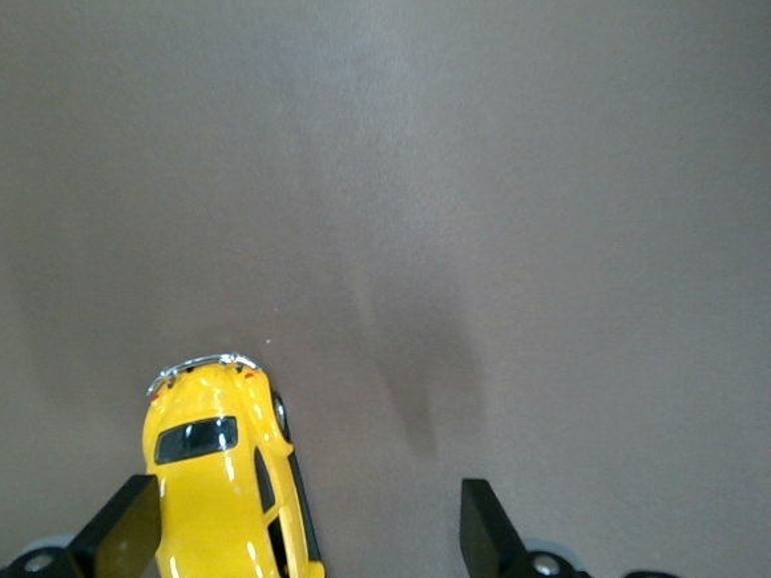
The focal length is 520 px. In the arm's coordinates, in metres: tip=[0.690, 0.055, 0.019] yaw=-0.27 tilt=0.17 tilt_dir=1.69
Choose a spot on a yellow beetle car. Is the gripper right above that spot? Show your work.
Yellow beetle car: pixel (237, 553)
Going straight down, the gripper lands at: (321, 473)
Offset right in the picture ≈ -0.020 m
Offset up in the picture ≈ -0.012 m
Picture right, in the arm's axes = (cos(yaw), sin(yaw)) = (cos(-0.27), sin(-0.27)) = (0.964, -0.267)
Picture up, in the arm's axes = (-sin(yaw), cos(yaw)) = (0.267, 0.964)
Move = offset right × picture right + offset up × picture up = -0.020 × (0.964, -0.267) + (-0.012) × (0.267, 0.964) = (-0.022, -0.006) m
Goal = tip + move = (0.690, 0.055) + (-0.022, -0.006) = (0.668, 0.049) m
Length of the move = √((-0.022)² + (-0.006)²) = 0.023 m
Lined up (within 0.02 m)? 0.023 ≥ 0.02, so no
